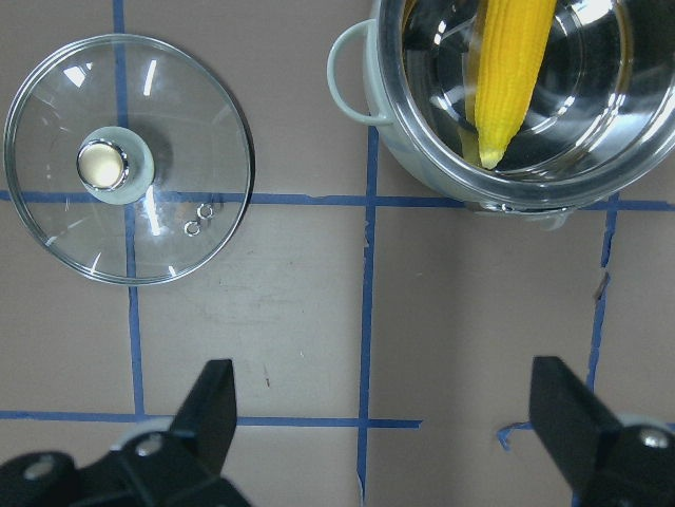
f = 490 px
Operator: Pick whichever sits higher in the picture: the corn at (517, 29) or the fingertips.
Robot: the corn at (517, 29)
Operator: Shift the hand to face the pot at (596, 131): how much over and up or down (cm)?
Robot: right 19.3 cm / up 8.5 cm
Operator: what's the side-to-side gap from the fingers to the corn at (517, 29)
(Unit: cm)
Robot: right 11.0 cm
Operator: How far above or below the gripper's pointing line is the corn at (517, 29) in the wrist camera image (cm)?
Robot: up 15.7 cm
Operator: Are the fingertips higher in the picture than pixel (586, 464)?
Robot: yes
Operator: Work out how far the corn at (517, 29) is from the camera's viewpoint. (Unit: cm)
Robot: 36.5 cm
